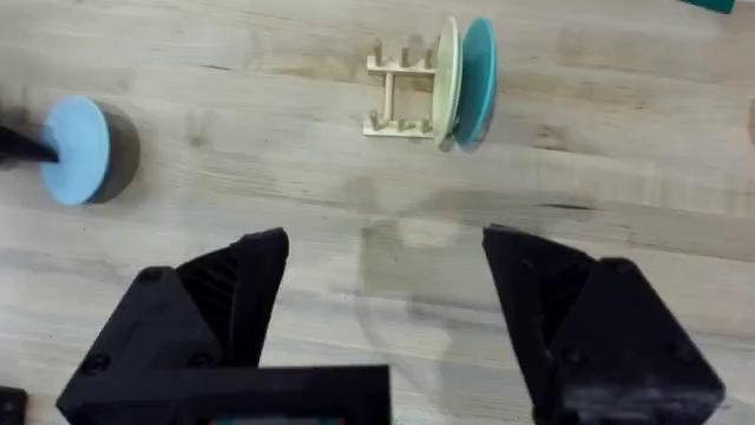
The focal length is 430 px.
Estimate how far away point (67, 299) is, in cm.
47.2
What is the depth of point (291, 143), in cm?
46.9
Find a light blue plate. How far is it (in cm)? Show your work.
Location: (77, 136)
Endpoints: (72, 203), (80, 95)
Apparent span = √((80 - 72)² + (203 - 95)²) = 108 px
Real span ≈ 11.8 cm
Distance = focal length · real span / apparent span = 430 · 11.8 / 108 = 47.0 cm
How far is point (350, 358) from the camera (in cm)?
45.9
